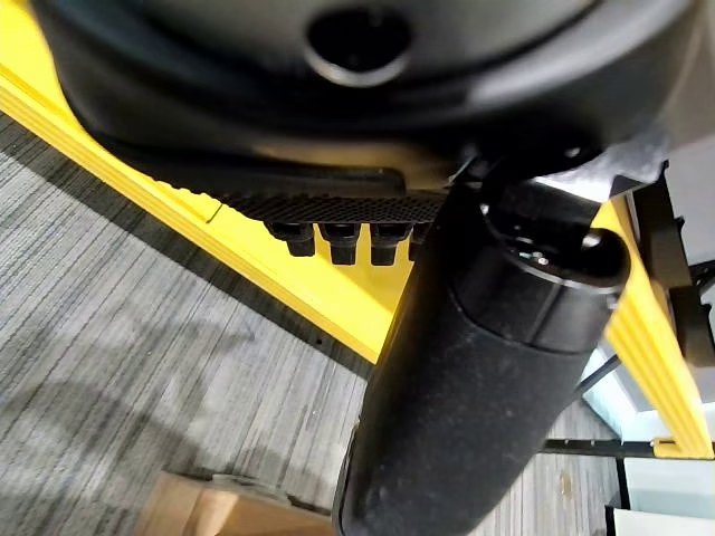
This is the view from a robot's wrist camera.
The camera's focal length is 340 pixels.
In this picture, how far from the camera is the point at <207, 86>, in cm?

It's roughly 5.0 cm from the lens.

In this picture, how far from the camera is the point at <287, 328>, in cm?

It's roughly 67.7 cm from the lens.

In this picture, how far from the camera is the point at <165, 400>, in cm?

It's roughly 51.0 cm from the lens.

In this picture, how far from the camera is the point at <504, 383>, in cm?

It's roughly 7.5 cm from the lens.

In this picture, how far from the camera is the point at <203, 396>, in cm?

It's roughly 54.5 cm from the lens.

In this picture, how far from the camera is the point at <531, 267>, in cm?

It's roughly 6.3 cm from the lens.

